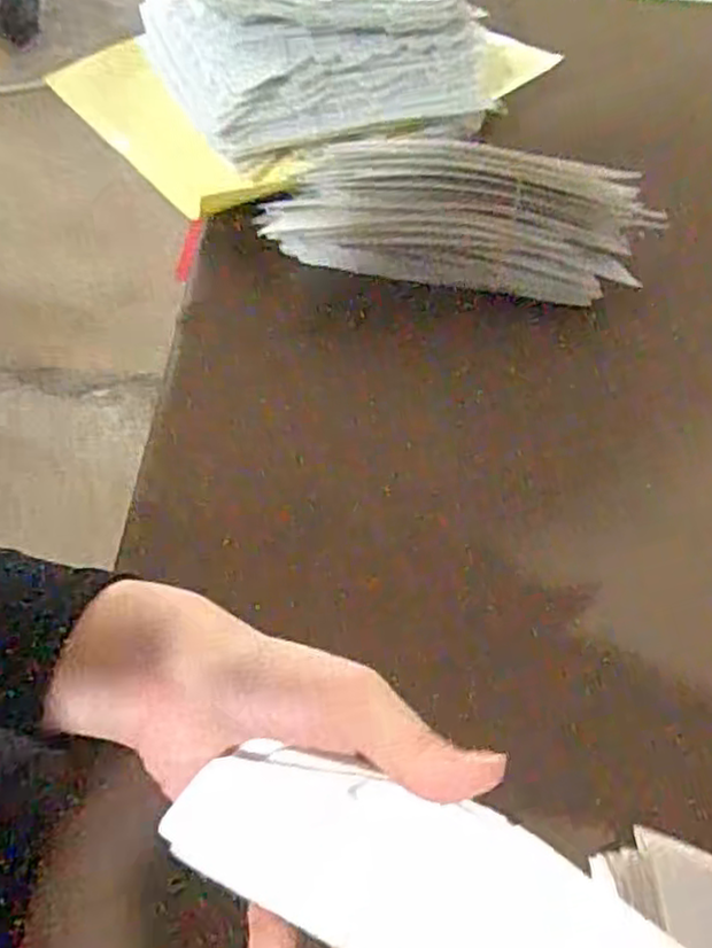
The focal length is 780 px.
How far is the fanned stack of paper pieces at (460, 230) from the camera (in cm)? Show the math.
Endpoints: (259, 209), (632, 265)
Physical size ≈ 24.1 cm
Size in the image = √((632 - 259)² + (265 - 209)²) = 377 px
Depth = focal length × physical size / size in the image = 780 × 24.1 / 377 = 49.9 cm
